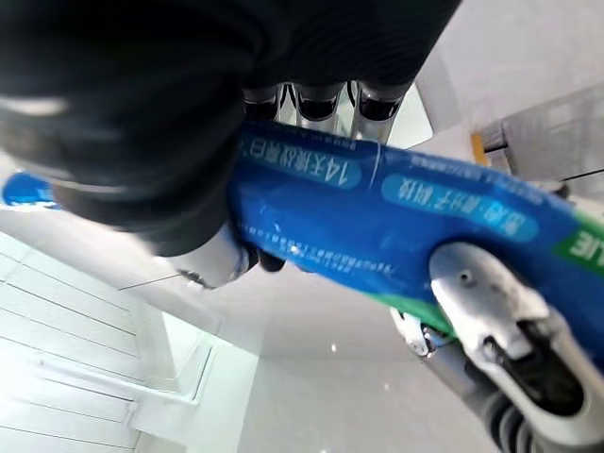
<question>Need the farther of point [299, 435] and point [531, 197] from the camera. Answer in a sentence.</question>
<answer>Seen from the camera, of point [299, 435] and point [531, 197] the further one is point [299, 435].</answer>
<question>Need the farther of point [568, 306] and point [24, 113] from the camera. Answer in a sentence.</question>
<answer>Seen from the camera, of point [568, 306] and point [24, 113] the further one is point [568, 306].</answer>
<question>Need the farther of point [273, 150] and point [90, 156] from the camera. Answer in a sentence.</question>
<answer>Seen from the camera, of point [273, 150] and point [90, 156] the further one is point [273, 150].</answer>
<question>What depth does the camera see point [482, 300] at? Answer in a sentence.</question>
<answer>The camera sees point [482, 300] at a depth of 8.5 cm.</answer>
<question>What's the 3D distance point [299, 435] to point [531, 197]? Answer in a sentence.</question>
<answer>Point [531, 197] lies at a distance from point [299, 435] of about 183.3 cm.</answer>
